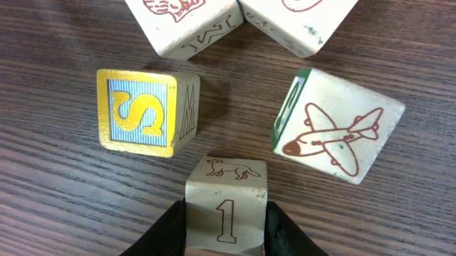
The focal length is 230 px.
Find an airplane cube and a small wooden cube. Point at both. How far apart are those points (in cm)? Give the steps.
Airplane cube: at (338, 119), depth ≈ 7.0 cm
Small wooden cube: at (226, 181), depth ≈ 8.8 cm
Gap across the image ≈ 4.1 cm
Depth gap = 8.8 − 7.0 = 1.8 cm
Total distance = √(gap across the image² + depth gap²) = √(4.1² + 1.8²) = 4.5 cm
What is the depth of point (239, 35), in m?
0.098
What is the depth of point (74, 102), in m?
0.118
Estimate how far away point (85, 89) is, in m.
0.115
